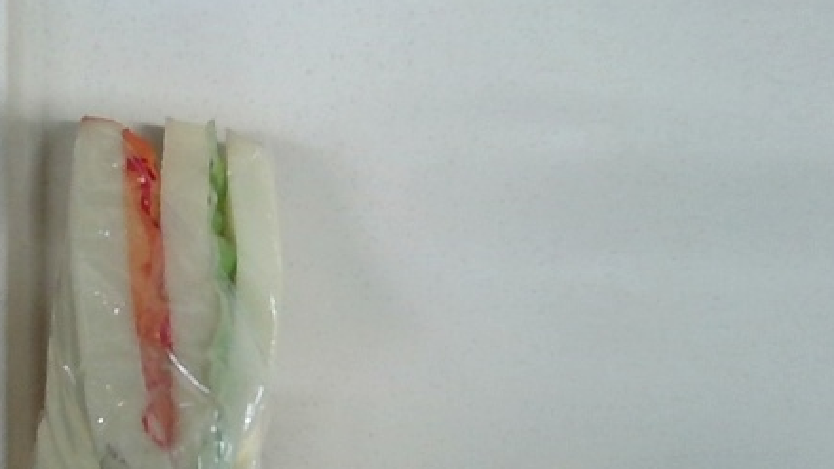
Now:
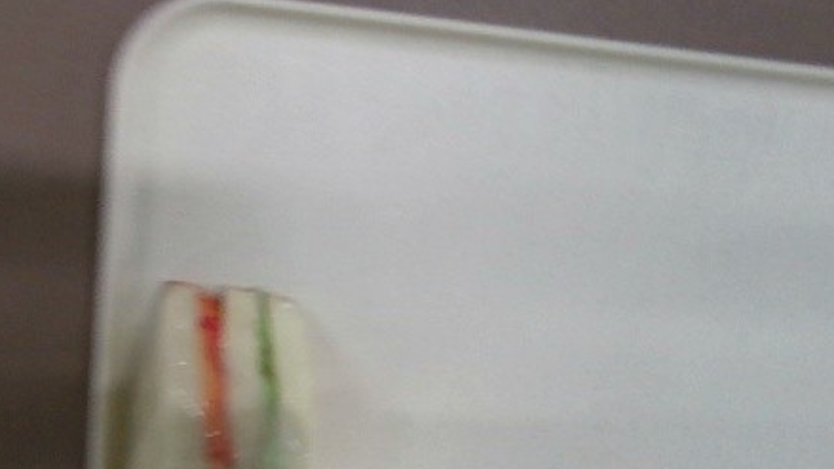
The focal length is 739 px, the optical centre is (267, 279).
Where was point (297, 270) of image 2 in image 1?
[256, 104]
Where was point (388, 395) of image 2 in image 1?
[376, 267]
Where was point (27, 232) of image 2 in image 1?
out of view
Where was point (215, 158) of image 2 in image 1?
out of view
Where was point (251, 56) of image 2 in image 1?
out of view
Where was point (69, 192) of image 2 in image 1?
out of view
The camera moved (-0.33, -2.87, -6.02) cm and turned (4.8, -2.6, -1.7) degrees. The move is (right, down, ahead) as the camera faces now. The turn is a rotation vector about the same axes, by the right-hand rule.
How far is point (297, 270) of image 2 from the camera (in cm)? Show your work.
In image 1: (256, 104)
Lens distortion: small
Without the rotation = (256, 104) rotated by (-4.8, 2.6, 1.7) degrees = (294, 168)
Parallax in y = 168 - 270 = -102 px
Pixels from centre = 168 - 279 = -111 px
Depth = (focal length * move down - pixels from centre * move ahead) / parallax = (739 * (-2.87) - (-111) * (-6.02)) / (-102) = (-2120.93 - 668.22) / (-102) = -2789.15 / (-102) = 27.3 cm
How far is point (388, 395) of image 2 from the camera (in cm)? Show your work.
In image 1: (376, 267)
Lens distortion: small
Without the rotation = (376, 267) rotated by (-4.8, 2.6, 1.7) degrees = (410, 333)
Parallax in y = 333 - 395 = -62 px
Pixels from centre = 333 - 279 = 54 px
Depth = (focal length * move down - pixels from centre * move ahead) / parallax = (739 * (-2.87) - 54 * (-6.02)) / (-62) = (-2120.93 - (-325.08)) / (-62) = -1795.85 / (-62) = 29.0 cm
